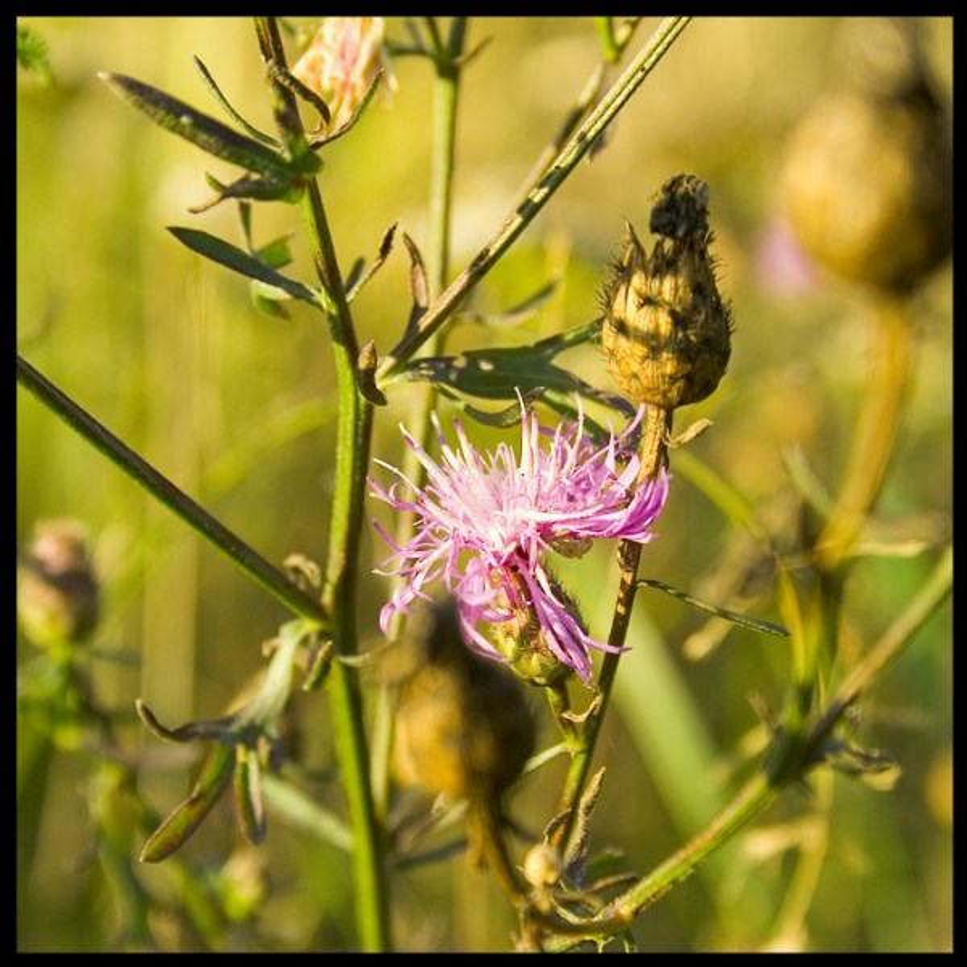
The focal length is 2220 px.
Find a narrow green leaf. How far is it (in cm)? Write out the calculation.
Location: (200, 128)
Opposite edges: (99, 74), (310, 173)
Apparent size = √((310 - 99)² + (173 - 74)²) = 233 px
True size ≈ 1.9 cm
Depth = focal length × true size / apparent size = 2220 × 1.9 / 233 = 18.1 cm
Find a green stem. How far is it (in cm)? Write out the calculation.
Location: (339, 527)
Opposite edges: (274, 18), (377, 946)
Apparent size = √((377 - 274)² + (946 - 18)²) = 934 px
True size ≈ 8.8 cm
Depth = focal length × true size / apparent size = 2220 × 8.8 / 934 = 20.9 cm
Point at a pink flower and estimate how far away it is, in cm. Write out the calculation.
Location: (518, 526)
Opposite edges: (389, 574), (663, 474)
Apparent size = √((663 - 389)² + (574 - 474)²) = 292 px
True size ≈ 2.5 cm
Depth = focal length × true size / apparent size = 2220 × 2.5 / 292 = 19.0 cm
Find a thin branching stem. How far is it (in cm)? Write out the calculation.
Location: (535, 194)
Opposite edges: (381, 384), (684, 16)
Apparent size = √((684 - 381)² + (384 - 16)²) = 477 px
True size ≈ 4.1 cm
Depth = focal length × true size / apparent size = 2220 × 4.1 / 477 = 19.1 cm
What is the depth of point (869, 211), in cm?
25.7
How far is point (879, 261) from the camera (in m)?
0.256
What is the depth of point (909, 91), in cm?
26.3
